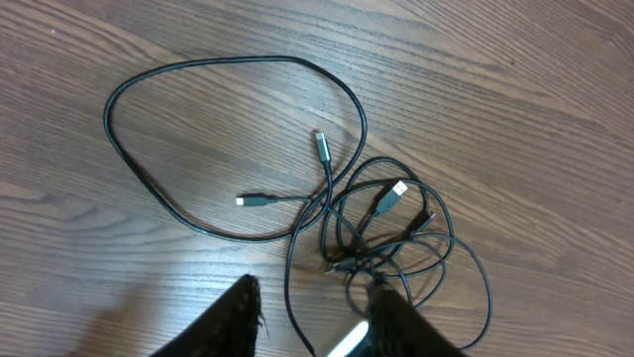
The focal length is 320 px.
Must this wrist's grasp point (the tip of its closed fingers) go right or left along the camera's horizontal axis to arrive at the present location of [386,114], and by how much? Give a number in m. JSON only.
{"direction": "right", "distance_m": 0.073}

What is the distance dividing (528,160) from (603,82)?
12.5 centimetres

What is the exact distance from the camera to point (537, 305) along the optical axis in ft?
1.516

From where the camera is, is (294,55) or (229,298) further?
(294,55)

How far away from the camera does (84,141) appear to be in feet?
0.937

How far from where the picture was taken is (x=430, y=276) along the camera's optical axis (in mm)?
407

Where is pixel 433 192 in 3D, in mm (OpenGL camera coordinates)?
(132, -16, -368)

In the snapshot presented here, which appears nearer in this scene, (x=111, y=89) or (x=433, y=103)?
(x=111, y=89)

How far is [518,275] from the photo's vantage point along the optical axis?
0.438 meters

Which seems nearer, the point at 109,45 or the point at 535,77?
the point at 109,45

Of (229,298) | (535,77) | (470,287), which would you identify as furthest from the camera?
(470,287)

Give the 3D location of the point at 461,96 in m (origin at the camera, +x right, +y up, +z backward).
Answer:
(0.155, 0.089, -0.347)

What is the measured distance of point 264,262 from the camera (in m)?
0.355

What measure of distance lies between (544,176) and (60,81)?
52.3cm

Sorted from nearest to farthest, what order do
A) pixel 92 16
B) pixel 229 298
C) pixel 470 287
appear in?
pixel 229 298 < pixel 92 16 < pixel 470 287

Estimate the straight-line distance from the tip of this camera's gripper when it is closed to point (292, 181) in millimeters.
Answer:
244

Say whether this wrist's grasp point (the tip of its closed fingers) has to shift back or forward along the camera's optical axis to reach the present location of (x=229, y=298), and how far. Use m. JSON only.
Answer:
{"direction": "back", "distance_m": 0.018}

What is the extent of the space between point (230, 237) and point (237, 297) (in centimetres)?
27.1

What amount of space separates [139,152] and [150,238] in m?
0.088

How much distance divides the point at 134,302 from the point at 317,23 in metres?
0.339

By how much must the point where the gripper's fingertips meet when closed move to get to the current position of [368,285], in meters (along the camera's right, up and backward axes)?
(0.062, -0.095, -0.296)

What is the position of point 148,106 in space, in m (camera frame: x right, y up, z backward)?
(-0.153, 0.065, -0.288)

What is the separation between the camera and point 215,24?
0.281 metres

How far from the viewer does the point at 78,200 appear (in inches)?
11.75

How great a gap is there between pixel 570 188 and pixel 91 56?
550 mm

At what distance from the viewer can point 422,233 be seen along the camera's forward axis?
0.387 m

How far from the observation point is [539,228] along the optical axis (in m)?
0.422
